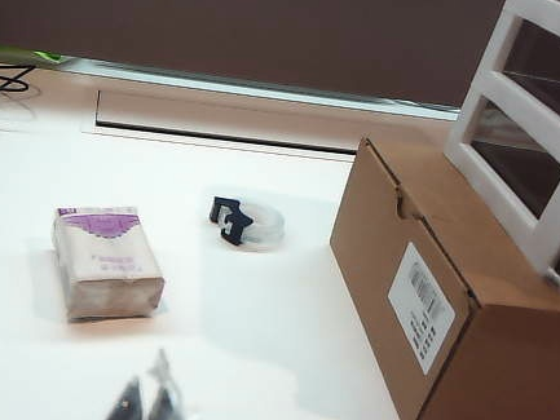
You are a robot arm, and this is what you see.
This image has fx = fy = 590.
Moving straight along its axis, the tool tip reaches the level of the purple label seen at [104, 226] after 9.3 in.
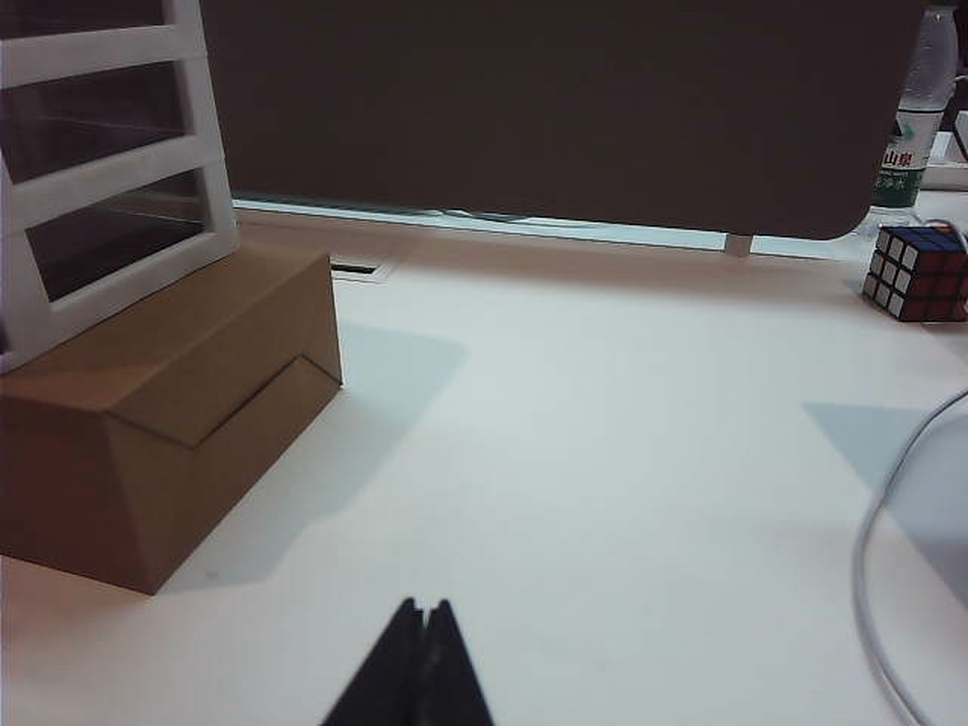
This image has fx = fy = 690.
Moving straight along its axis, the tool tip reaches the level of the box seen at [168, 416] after 6.2 in.
